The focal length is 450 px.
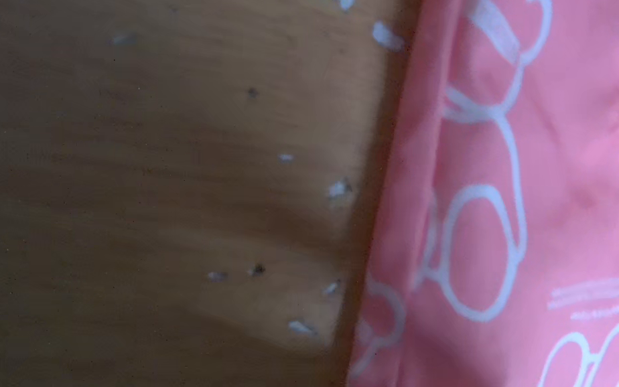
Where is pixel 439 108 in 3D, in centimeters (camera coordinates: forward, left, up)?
(8.3, -2.5, 1.5)

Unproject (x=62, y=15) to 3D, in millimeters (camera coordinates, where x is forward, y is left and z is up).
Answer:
(81, 36, 25)

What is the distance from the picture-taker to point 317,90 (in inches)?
3.37

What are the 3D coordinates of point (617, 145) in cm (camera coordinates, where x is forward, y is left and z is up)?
(9.2, -7.2, 1.1)

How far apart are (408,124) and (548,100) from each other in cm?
3.1

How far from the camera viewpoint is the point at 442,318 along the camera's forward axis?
93 mm

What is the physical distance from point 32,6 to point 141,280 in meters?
0.044

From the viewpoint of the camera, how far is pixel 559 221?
3.69 inches

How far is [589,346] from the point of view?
10.2cm

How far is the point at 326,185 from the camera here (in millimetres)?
90

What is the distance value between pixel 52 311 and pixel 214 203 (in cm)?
3.2

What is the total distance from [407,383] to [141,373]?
53 mm

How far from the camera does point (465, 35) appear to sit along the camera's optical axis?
80 mm

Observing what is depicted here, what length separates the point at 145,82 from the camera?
84 mm

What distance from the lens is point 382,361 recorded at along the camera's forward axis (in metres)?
0.094

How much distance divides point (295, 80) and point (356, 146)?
0.016 m

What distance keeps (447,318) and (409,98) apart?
4.5cm

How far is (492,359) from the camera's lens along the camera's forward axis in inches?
3.80
